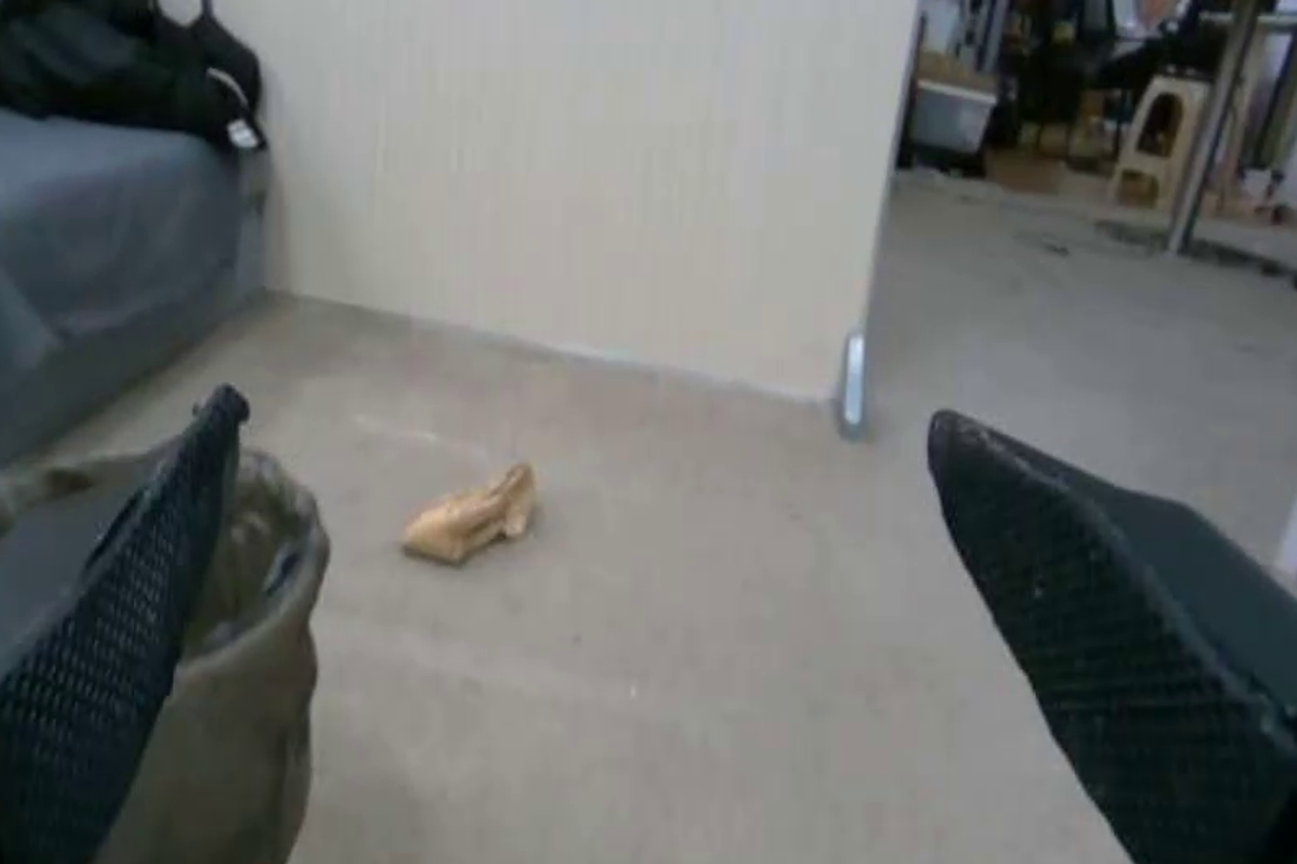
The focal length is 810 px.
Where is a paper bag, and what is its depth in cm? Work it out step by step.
Pixel: (472, 518)
Endpoints: (406, 554), (536, 492)
Size in pixels = sqrt((536 - 406)**2 + (554 - 492)**2) = 144 px
Physical size ~ 19.4 cm
Distance = focal length * physical size / size in pixels = 810 * 19.4 / 144 = 109.1 cm
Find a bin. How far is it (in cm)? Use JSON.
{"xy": [247, 774], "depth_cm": 45.8}
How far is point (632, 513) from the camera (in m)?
1.168
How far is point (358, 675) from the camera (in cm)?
85.5
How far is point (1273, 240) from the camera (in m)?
3.357
